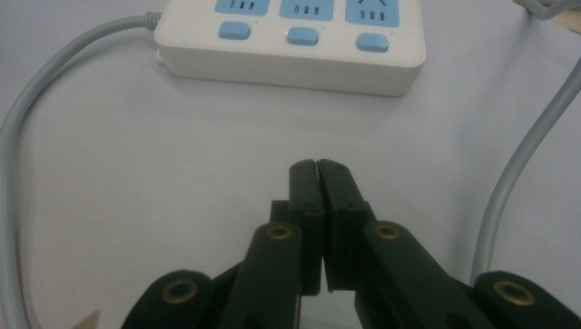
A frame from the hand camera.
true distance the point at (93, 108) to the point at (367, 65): 175 millimeters
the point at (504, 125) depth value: 190 millimeters
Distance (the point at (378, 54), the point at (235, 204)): 121 millimeters
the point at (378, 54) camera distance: 176 millimeters
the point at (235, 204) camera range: 165 millimeters
